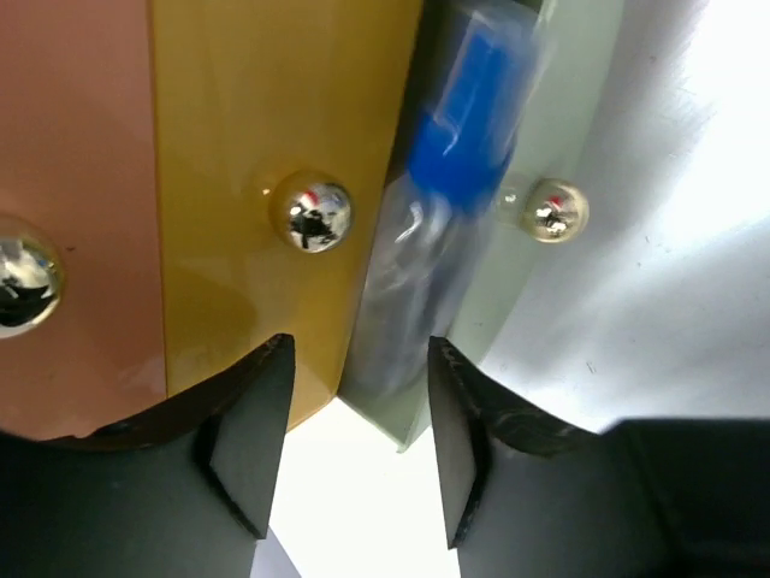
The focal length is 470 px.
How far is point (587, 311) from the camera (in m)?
0.23
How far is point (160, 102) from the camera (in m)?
0.09
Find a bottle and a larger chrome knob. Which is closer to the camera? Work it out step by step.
Bottle: at (434, 213), depth: about 14.4 cm
Larger chrome knob: at (30, 273), depth: about 8.1 cm
Comparison: 8.1 < 14.4
Closer to the camera: larger chrome knob
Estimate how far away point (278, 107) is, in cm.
11.0
